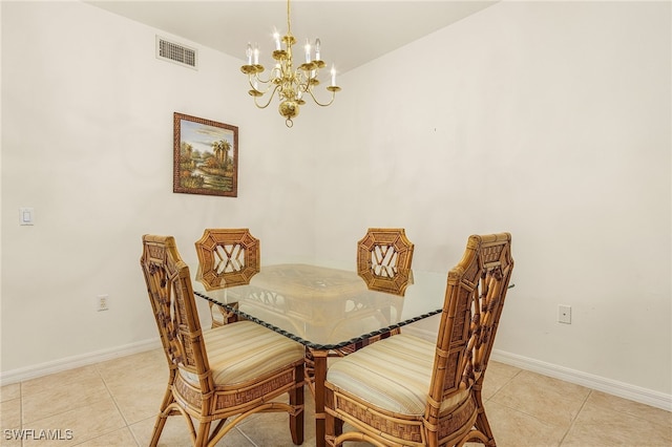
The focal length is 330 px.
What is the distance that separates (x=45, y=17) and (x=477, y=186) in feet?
11.1

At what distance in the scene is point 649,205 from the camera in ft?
6.32

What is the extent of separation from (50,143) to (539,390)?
3690 mm

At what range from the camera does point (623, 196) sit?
2004mm

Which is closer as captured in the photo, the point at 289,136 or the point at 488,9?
the point at 488,9

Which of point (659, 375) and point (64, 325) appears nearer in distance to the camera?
point (659, 375)

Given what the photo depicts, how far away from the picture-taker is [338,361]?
130 cm

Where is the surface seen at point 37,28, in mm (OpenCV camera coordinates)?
(-2058, -1342, 2240)

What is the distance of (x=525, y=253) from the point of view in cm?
238

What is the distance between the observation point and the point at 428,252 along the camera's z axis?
2.92 meters

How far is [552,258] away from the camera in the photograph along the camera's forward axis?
7.43ft

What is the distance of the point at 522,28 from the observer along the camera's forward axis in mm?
2389

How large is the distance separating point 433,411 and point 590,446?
1.19 meters

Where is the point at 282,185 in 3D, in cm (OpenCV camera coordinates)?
(-61, -44, 372)

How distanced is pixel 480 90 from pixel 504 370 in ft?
7.04

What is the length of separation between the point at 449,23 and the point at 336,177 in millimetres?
1807

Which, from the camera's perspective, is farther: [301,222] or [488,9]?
[301,222]

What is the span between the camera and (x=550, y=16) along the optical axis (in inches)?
89.1

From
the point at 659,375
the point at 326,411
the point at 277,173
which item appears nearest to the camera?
the point at 326,411

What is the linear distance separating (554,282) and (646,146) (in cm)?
98

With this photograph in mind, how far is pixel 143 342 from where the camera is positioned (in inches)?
106

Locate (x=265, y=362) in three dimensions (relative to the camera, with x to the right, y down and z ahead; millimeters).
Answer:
(-292, 573, 1339)

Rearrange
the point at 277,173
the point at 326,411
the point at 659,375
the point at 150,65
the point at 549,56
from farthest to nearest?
1. the point at 277,173
2. the point at 150,65
3. the point at 549,56
4. the point at 659,375
5. the point at 326,411
